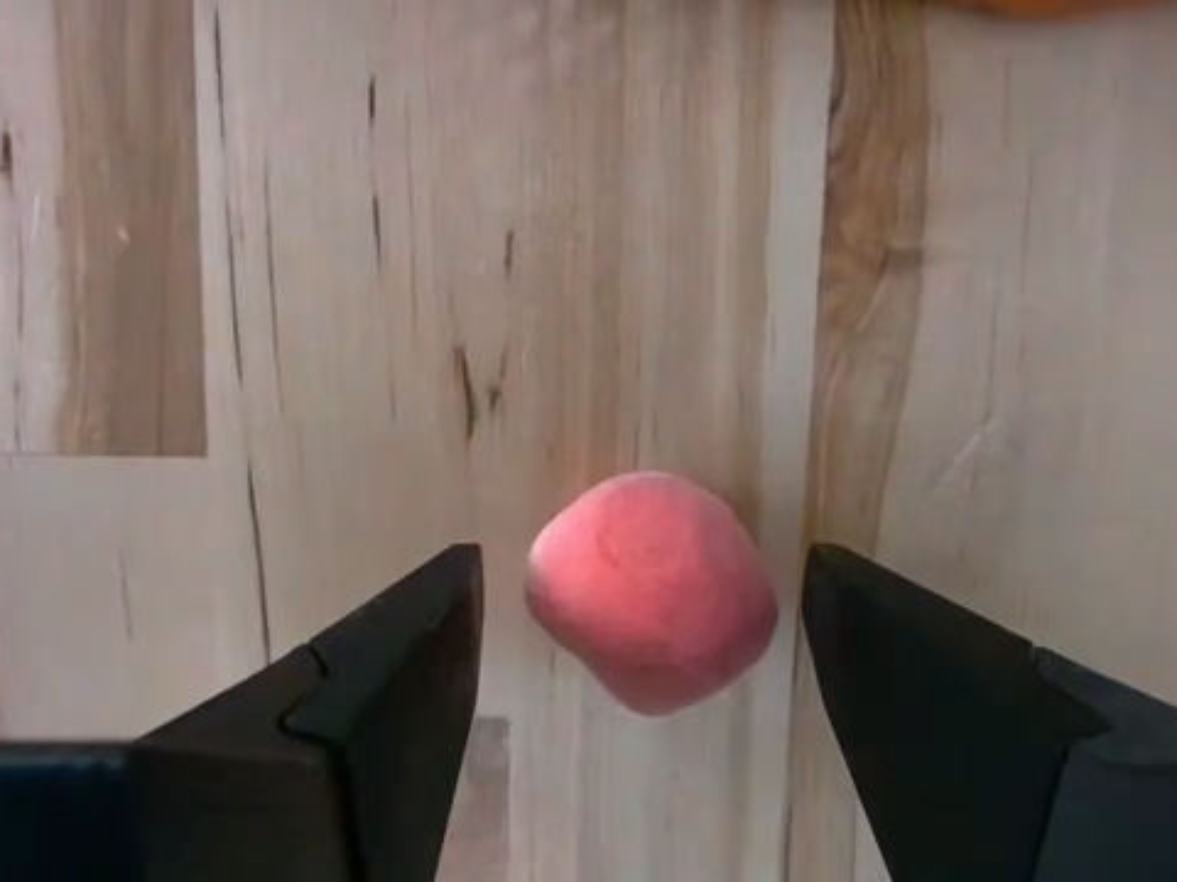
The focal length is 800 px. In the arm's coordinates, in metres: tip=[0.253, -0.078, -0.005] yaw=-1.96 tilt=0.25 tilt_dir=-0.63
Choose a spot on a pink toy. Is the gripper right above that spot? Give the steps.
Pink toy: pixel (651, 591)
Going straight down, the gripper lands at: (659, 586)
Error right in the image: about -0.002 m
Error up in the image: about 0.001 m
Image right, in the arm's axes = (cos(yaw), sin(yaw)) = (cos(-1.96), sin(-1.96)) = (-0.379, -0.925)
Image up, in the arm's axes = (-sin(yaw), cos(yaw)) = (0.925, -0.379)
Move = error right * image right + error up * image up = -0.002 * (-0.379, -0.925) + 0.001 * (0.925, -0.379) = (0.002, 0.001) m
Goal = tip + move = (0.253, -0.078) + (0.002, 0.001) = (0.255, -0.077) m
Distance to move = sqrt(0.002^2 + 0.001^2) = 0.002 m
Lined up (within 0.02 m)? 0.002 < 0.02, so yes
